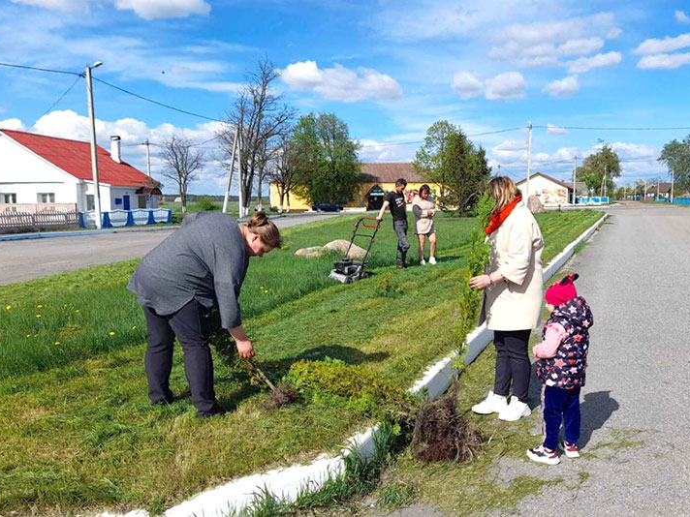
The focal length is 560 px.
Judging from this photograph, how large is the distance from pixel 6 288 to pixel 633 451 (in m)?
10.1

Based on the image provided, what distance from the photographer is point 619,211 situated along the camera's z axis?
52.2 meters

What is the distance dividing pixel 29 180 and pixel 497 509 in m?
45.1

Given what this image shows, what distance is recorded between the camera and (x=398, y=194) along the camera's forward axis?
37.2ft

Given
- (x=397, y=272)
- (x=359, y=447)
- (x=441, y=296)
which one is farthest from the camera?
(x=397, y=272)

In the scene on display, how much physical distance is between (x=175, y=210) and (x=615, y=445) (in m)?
68.2

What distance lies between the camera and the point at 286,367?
16.4 ft

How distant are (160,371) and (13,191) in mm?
43895

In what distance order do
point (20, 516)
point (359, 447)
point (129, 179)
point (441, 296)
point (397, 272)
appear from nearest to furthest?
1. point (20, 516)
2. point (359, 447)
3. point (441, 296)
4. point (397, 272)
5. point (129, 179)

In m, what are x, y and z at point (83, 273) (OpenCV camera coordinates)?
(-5.53, 0.32, 11.96)

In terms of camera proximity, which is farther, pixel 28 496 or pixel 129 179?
pixel 129 179

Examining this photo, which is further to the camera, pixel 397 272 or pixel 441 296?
pixel 397 272

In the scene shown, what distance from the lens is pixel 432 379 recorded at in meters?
4.66

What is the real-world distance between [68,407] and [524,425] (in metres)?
3.42

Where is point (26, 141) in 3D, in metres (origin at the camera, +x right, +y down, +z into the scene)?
(-23.61, -8.66, 41.89)

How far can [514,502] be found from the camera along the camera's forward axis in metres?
3.14

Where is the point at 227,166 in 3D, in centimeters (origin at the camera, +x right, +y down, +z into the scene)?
(-1228, -965, 5887)

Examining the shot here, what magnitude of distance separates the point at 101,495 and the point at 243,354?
1.24 m

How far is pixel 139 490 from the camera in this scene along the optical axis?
9.84 ft

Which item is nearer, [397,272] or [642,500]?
[642,500]

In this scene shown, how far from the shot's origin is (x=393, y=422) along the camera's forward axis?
386 cm

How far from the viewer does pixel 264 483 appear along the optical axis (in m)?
3.05

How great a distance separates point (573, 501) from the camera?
3.13m
